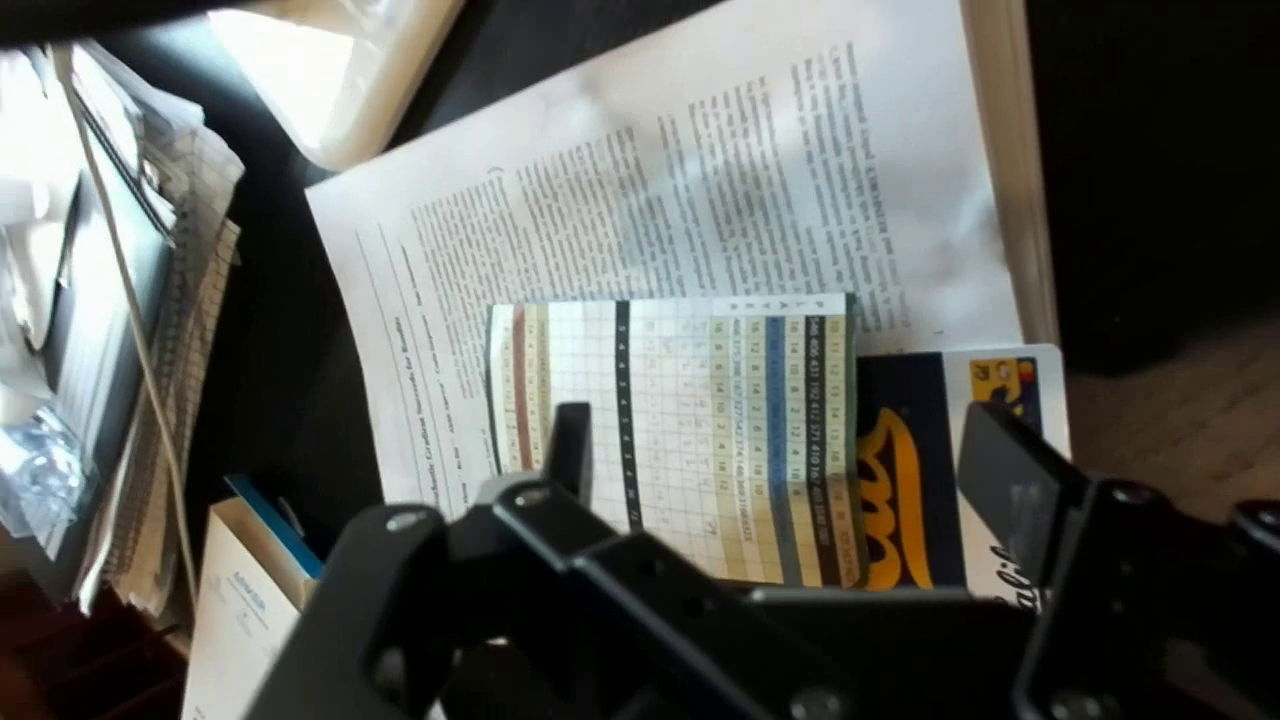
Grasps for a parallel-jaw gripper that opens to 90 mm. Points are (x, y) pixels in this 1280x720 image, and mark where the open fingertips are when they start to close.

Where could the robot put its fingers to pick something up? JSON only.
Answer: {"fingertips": [[96, 217], [191, 194]]}

